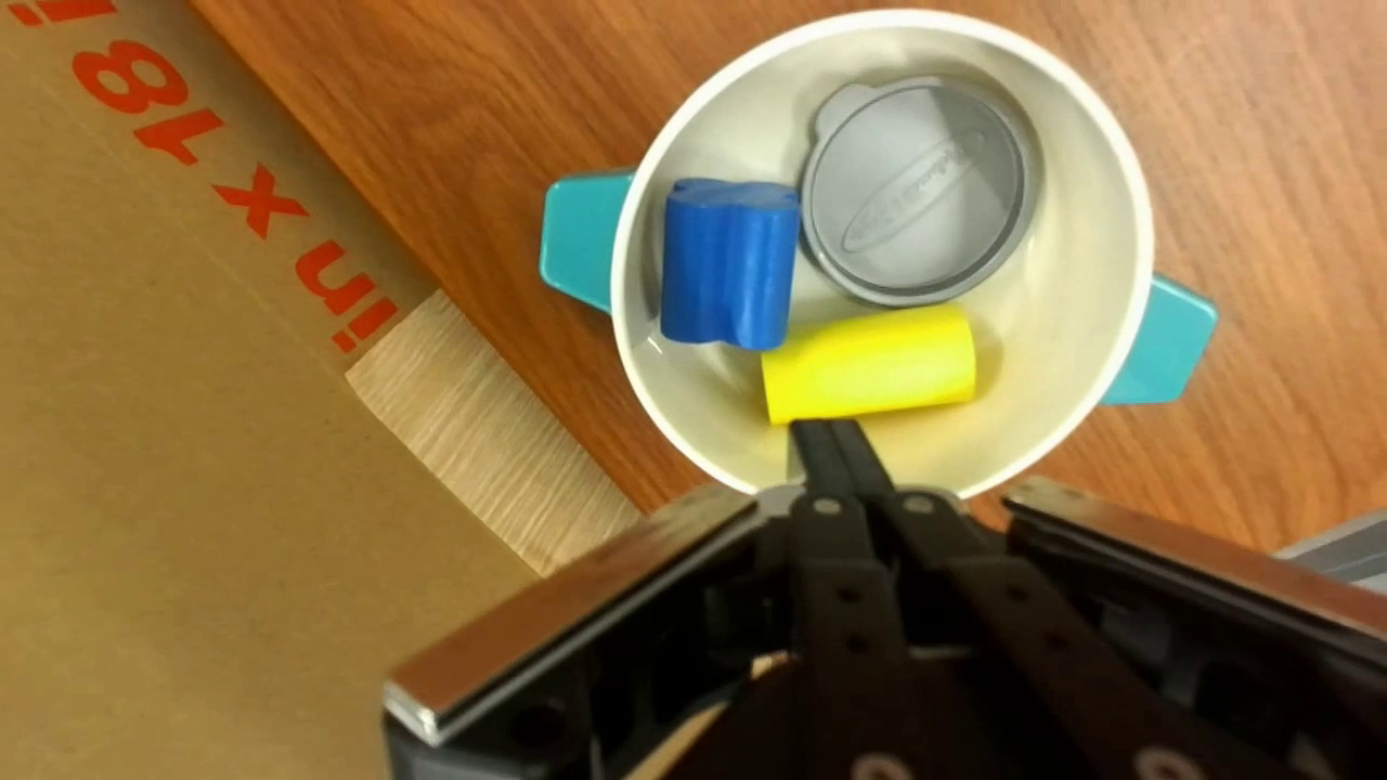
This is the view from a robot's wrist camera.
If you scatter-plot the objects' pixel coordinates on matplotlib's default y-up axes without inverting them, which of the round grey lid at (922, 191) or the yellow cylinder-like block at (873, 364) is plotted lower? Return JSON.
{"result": "the round grey lid"}
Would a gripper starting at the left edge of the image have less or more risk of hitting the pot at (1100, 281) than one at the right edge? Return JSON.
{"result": "less"}
